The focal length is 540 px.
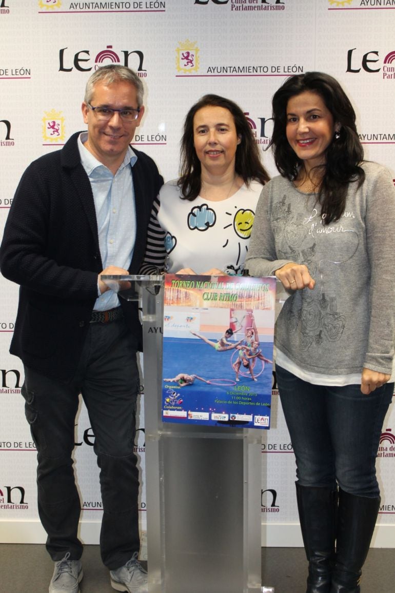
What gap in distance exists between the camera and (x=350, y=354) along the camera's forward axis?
1541 millimetres

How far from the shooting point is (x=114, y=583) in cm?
206

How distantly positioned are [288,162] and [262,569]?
5.46ft

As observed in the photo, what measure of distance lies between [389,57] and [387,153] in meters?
0.39

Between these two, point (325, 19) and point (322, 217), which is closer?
point (322, 217)

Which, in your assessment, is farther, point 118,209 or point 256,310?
point 118,209

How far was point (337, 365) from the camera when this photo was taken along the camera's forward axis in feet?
5.08

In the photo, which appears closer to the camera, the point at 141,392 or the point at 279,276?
the point at 279,276

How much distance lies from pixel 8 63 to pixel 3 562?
7.06 ft

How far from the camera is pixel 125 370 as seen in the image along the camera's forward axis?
1954 mm

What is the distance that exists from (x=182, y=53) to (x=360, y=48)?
2.44 ft

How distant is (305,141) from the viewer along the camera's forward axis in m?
1.60

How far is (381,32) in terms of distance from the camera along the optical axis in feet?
7.39

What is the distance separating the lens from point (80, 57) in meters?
2.30

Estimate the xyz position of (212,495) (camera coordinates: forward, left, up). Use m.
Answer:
(1.59, -0.04, -0.59)

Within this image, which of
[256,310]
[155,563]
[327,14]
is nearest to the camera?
[256,310]

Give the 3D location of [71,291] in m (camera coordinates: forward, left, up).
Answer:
(1.72, 0.40, 0.02)

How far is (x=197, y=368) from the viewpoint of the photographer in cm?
141

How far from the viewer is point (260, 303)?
1.37m

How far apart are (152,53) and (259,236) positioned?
1113 mm

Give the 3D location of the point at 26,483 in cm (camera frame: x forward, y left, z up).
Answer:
(255, 81, -88)

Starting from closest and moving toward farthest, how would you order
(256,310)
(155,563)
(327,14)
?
(256,310) < (155,563) < (327,14)

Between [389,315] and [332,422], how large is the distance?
1.25 feet
